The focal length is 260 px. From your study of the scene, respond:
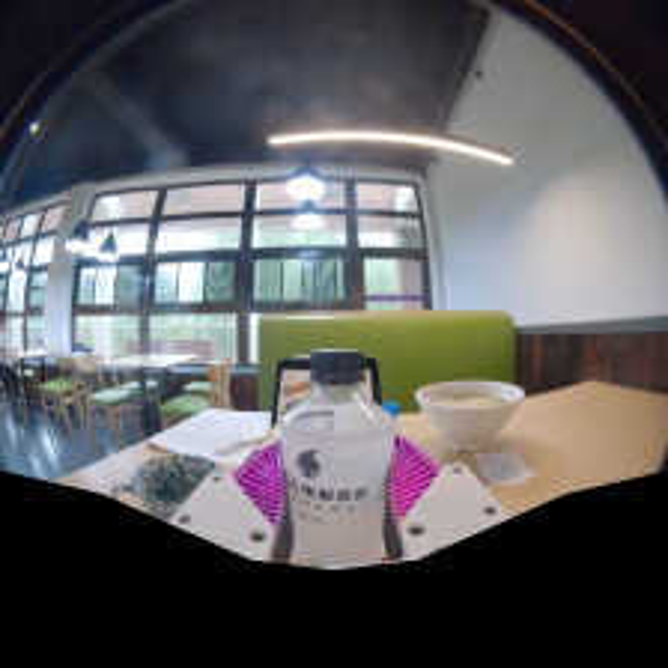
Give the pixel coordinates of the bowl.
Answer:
(469, 407)

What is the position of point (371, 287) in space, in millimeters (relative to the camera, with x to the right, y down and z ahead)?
(459, -577, 3309)

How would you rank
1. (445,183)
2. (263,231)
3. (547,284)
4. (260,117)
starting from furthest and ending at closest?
(263,231) > (445,183) > (260,117) > (547,284)

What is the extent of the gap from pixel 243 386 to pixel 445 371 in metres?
2.05

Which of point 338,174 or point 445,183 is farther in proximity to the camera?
point 338,174

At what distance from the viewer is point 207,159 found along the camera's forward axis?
2551mm

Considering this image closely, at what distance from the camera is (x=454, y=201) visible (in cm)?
240.1

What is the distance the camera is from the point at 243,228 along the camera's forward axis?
293.7cm

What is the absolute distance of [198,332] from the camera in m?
2.78

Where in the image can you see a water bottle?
(335, 463)

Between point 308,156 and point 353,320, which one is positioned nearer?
point 353,320

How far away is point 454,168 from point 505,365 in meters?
2.20

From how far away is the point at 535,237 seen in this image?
1.21m

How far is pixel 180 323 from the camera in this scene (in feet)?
8.91

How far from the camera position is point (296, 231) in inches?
122.81

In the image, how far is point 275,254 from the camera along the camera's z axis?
3.04 meters

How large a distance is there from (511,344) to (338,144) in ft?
9.79

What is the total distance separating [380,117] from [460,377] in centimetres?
276.9

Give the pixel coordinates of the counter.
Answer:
(583, 433)

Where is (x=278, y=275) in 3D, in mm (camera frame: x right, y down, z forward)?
(-688, -686, 3057)
